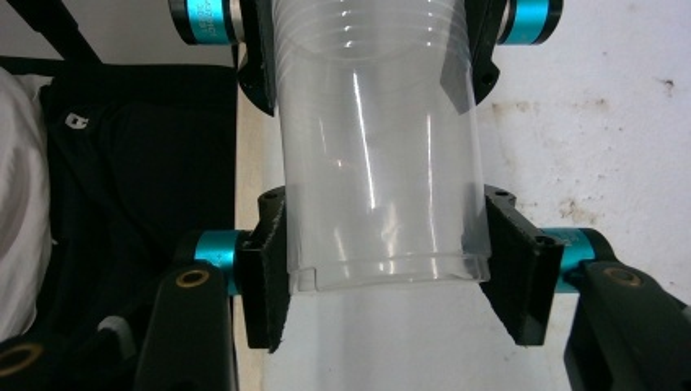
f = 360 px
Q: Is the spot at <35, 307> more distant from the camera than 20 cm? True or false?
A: true
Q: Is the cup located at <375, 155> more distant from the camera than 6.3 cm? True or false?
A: true
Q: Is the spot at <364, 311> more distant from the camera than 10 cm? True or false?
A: true
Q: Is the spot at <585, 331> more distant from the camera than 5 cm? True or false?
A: true
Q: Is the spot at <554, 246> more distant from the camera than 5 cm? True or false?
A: true
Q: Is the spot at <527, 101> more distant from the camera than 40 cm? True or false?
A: false
